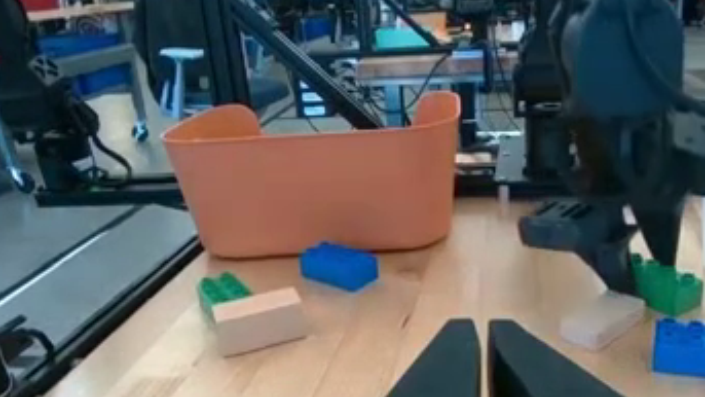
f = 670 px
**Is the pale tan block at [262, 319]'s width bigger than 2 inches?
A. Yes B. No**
B.

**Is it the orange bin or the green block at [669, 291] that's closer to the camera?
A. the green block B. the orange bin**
A.

